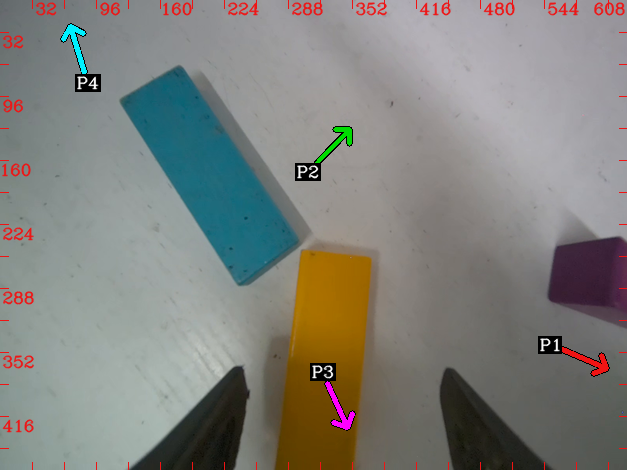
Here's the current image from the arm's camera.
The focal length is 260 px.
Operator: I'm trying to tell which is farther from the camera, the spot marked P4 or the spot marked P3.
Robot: The spot marked P4 is more distant.
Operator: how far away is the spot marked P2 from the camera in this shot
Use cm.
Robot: I'd say 12.6 cm.
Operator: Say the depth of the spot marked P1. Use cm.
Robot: It's roughly 11.2 cm from the lens.
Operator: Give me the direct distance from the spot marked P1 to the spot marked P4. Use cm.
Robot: That's roughly 29.2 cm.
